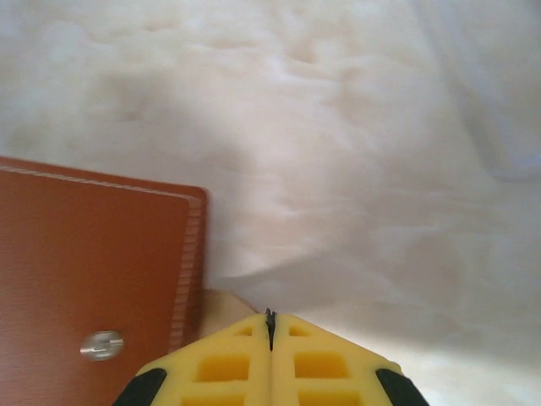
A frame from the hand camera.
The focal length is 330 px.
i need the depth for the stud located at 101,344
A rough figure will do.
approx. 10 cm
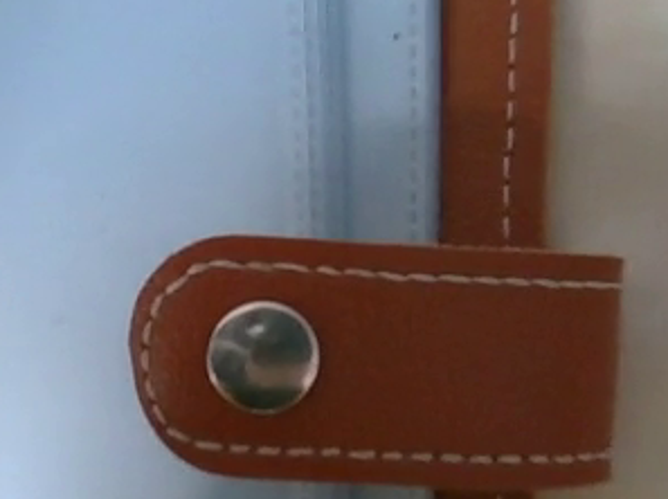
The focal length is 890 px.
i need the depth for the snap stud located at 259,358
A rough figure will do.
approx. 8 cm
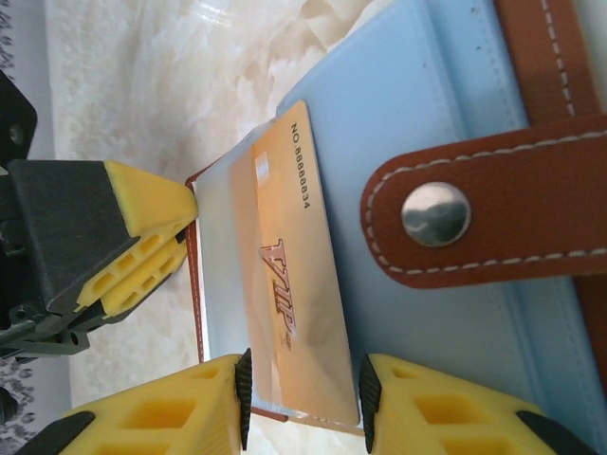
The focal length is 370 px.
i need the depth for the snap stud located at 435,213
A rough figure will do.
approx. 6 cm
